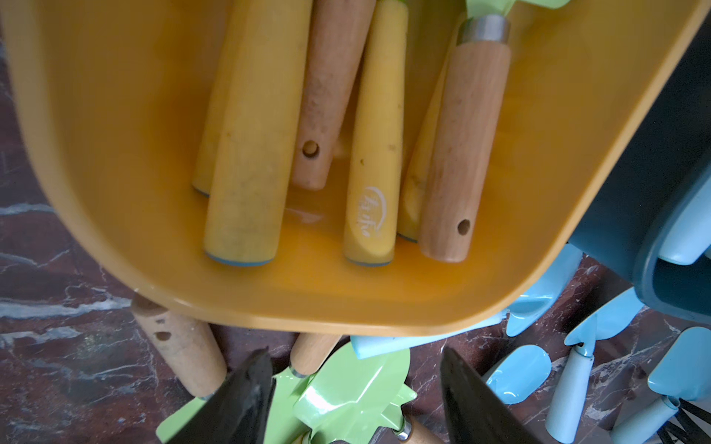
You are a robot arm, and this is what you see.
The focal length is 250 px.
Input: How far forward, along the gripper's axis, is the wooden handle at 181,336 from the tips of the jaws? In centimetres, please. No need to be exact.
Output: 2 centimetres
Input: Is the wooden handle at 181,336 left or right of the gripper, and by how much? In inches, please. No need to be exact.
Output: left by 3 inches
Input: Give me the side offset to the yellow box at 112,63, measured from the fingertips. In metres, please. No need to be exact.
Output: left by 0.06 metres
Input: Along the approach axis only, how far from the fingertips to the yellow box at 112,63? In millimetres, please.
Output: 11 millimetres
